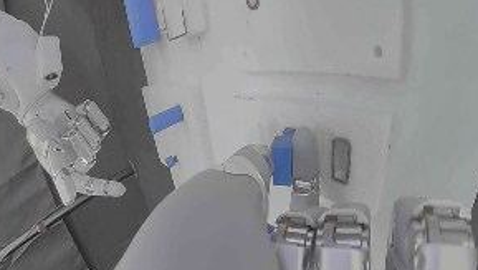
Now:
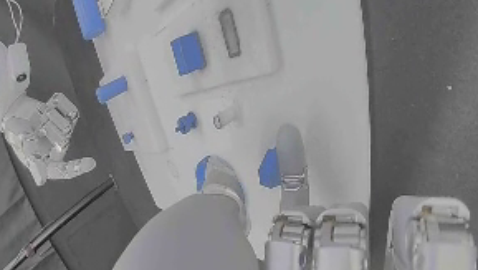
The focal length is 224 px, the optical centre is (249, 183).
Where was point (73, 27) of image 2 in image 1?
[113, 13]
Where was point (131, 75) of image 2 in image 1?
[189, 109]
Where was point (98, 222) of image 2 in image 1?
[110, 200]
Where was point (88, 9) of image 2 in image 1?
[143, 17]
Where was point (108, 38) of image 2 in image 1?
[161, 53]
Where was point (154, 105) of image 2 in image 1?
[212, 148]
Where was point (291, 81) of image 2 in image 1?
[386, 225]
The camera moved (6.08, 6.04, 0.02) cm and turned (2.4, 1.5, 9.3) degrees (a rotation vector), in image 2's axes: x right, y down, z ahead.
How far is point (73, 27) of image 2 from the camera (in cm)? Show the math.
Match in image 1: (113, 13)
Lens distortion: too large to triangulate
Depth ~ 35.5 cm
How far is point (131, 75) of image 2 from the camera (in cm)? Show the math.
Match in image 1: (189, 109)
Lens distortion: too large to triangulate
Depth ~ 23.0 cm
